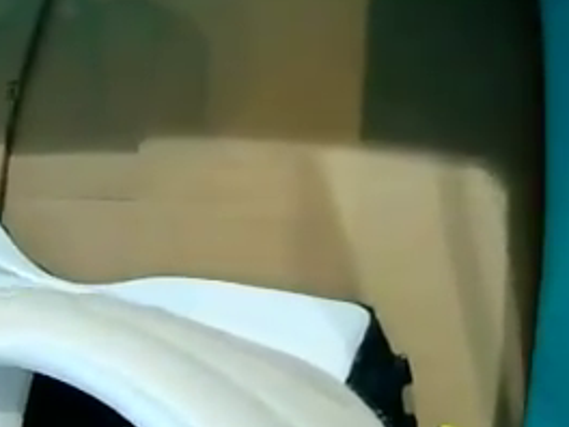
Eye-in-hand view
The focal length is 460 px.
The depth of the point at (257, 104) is 15.7 cm.
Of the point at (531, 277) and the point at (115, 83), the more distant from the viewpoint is the point at (115, 83).
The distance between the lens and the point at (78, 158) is 16.2 cm.
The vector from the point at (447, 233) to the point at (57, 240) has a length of 14.2 cm.
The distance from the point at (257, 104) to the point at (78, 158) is 7.1 cm.
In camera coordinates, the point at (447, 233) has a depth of 14.4 cm.
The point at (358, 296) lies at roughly 14.5 cm from the camera.
